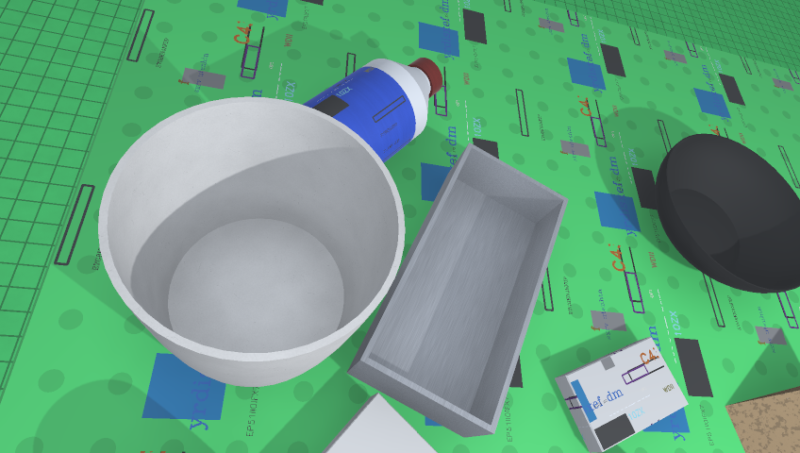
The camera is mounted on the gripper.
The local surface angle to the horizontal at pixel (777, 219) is 56°.
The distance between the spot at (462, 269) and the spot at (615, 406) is 136 millimeters.
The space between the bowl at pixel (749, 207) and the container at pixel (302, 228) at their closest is 253 millimeters.
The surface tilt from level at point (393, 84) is 7°.
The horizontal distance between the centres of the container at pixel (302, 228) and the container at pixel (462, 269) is 133 millimeters.
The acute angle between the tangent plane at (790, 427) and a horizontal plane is 27°.
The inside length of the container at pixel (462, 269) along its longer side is 169 millimeters.
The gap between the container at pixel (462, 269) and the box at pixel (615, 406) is 47 millimeters.
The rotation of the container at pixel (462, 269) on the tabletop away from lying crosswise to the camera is 65°.
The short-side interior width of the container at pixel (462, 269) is 77 millimeters.
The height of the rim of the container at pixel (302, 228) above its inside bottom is 112 millimeters.
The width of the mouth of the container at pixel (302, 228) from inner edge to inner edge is 117 millimeters.
